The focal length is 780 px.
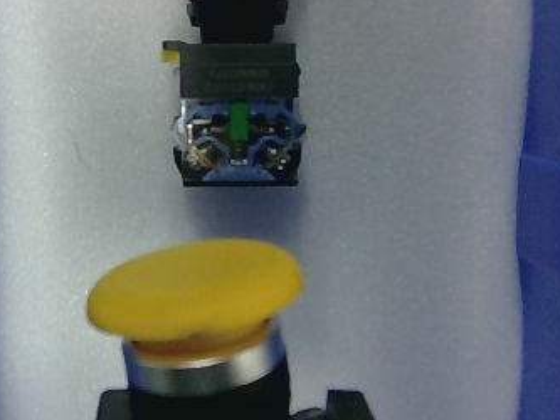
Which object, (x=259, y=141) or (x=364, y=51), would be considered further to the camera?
(x=364, y=51)

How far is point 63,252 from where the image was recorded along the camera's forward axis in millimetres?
244

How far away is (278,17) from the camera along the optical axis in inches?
8.43

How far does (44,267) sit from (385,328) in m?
0.110

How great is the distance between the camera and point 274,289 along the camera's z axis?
0.147m

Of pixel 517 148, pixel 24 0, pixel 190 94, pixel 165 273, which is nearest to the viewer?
pixel 165 273

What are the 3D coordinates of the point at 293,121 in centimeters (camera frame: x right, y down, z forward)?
(0.4, -2.4, 21.5)

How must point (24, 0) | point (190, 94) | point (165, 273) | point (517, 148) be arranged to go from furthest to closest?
point (517, 148) → point (24, 0) → point (190, 94) → point (165, 273)

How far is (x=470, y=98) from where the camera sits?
9.70 inches

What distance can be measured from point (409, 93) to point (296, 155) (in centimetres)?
4.7

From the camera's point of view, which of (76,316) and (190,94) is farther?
(76,316)

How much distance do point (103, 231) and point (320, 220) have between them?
6.9 centimetres

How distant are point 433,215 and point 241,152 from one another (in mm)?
71

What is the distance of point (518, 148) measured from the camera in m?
0.250

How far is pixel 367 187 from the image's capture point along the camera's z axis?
24.9 cm

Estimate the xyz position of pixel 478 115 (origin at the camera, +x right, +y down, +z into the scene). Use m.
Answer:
(0.060, -0.029, 0.247)

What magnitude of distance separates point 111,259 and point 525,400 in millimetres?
137

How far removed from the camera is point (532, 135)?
0.243 metres

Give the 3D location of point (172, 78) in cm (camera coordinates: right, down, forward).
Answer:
(-3.3, -4.1, 23.8)

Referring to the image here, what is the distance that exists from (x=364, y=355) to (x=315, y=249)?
3.8 centimetres

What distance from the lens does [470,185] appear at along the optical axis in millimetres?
251

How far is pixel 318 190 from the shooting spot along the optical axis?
9.79 inches

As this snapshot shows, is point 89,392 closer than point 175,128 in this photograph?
No
